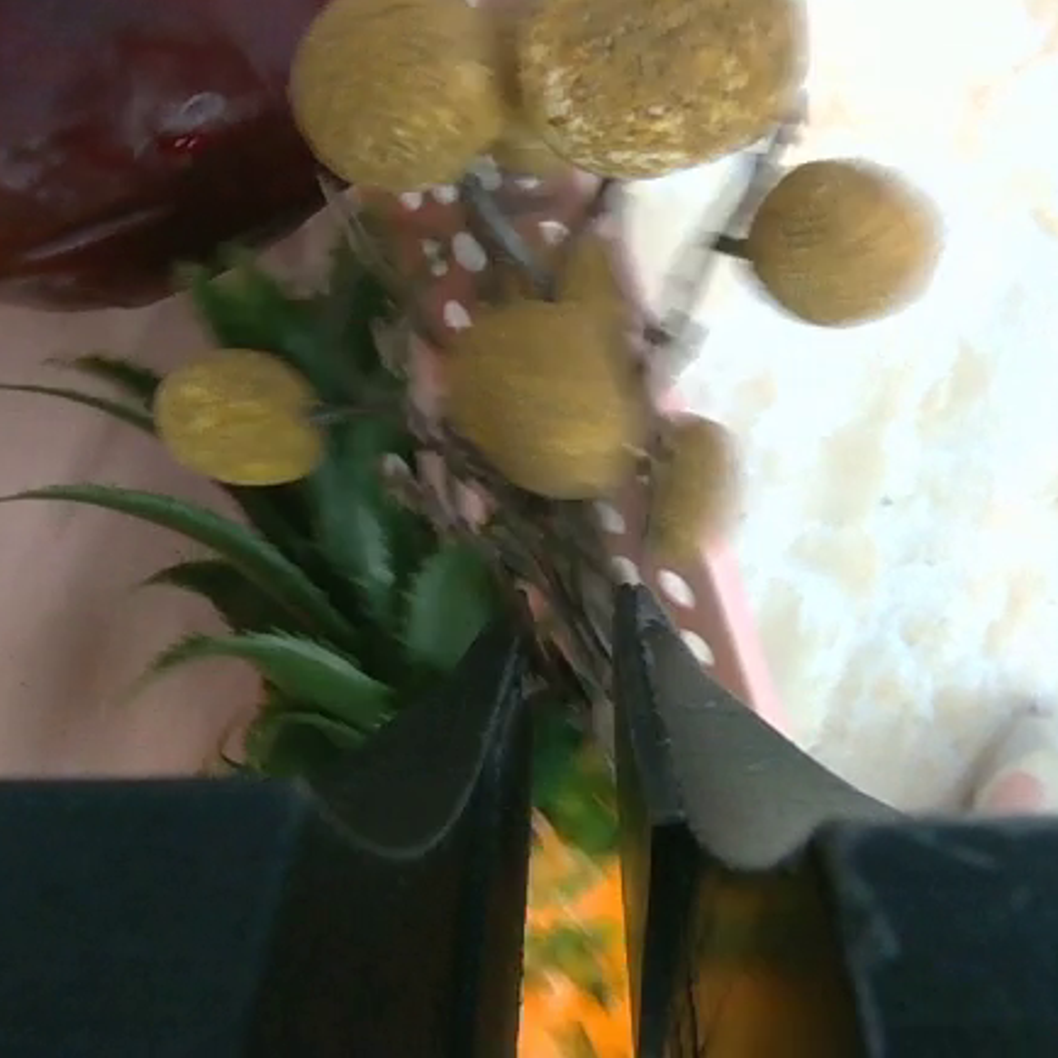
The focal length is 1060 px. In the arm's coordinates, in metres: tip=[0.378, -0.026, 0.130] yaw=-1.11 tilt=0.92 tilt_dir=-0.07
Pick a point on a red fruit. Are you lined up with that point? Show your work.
Red fruit: at (35, 37)
Going straight down, the gripper lands at: (580, 612)
Error right in the image ~ -0.061 m
Error up in the image ~ 0.079 m
Image right, in the arm's axes = (cos(yaw), sin(yaw)) = (cos(-1.11), sin(-1.11)) = (0.445, -0.896)
Image up, in the arm's axes = (-sin(yaw), cos(yaw)) = (0.896, 0.445)
Move = error right * image right + error up * image up = -0.061 * (0.445, -0.896) + 0.079 * (0.896, 0.445) = (0.044, 0.090) m
Goal = tip + move = (0.378, -0.026) + (0.044, 0.090) = (0.422, 0.064) m
Distance to move = sqrt(0.044**2 + 0.090**2) = 0.100 m
Lined up (within 0.02 m)? 0.100 >= 0.02, so no
